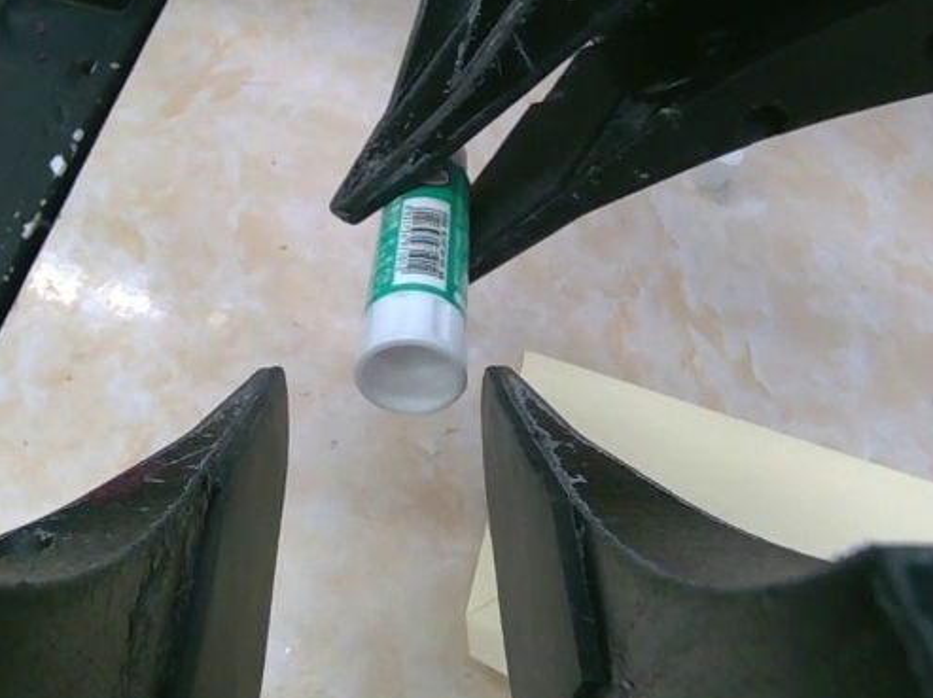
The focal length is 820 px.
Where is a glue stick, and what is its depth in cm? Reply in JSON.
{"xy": [415, 320], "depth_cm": 13.9}
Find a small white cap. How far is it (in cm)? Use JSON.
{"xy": [409, 375], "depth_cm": 14.1}
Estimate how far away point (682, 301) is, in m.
0.37
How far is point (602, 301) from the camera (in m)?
0.36
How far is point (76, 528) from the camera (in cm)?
8.0
